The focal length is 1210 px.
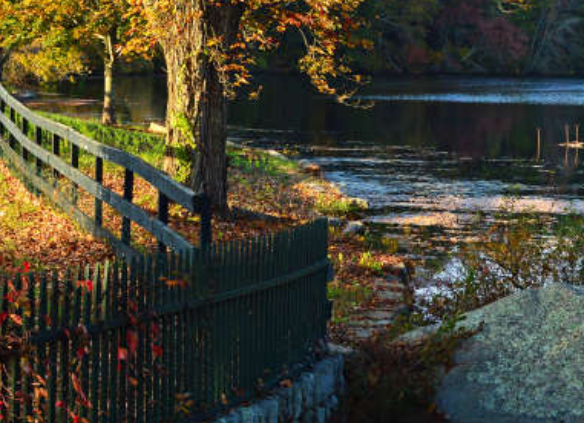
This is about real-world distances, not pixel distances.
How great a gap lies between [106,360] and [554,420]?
5813mm

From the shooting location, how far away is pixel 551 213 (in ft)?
98.8

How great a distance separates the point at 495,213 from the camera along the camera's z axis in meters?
29.8

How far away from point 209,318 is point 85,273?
1922 mm

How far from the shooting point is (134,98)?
2604 inches

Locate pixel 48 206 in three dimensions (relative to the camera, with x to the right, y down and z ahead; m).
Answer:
(-3.99, -0.09, 19.80)

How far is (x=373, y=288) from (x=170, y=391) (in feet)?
29.0

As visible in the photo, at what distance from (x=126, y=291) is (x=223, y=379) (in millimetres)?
1798

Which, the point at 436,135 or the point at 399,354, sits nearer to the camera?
the point at 399,354

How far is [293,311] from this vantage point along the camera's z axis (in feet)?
39.5

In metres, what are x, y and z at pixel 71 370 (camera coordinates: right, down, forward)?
(-1.55, 1.11, 8.52)

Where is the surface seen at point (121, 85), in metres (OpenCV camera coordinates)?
(-11.16, -8.29, 79.09)

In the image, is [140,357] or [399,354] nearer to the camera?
[140,357]

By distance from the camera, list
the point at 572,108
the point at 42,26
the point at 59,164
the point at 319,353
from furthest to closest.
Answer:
the point at 572,108, the point at 42,26, the point at 59,164, the point at 319,353

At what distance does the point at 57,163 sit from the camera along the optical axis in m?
18.9

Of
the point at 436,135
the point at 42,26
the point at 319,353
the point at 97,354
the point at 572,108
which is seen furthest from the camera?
the point at 572,108

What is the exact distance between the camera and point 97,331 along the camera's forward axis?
8.76 m

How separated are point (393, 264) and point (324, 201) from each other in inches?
299

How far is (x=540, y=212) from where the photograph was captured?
3037 cm

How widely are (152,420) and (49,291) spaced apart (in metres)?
1.73

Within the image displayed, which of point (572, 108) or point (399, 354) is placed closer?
point (399, 354)

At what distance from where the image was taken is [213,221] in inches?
838

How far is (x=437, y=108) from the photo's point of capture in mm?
68906
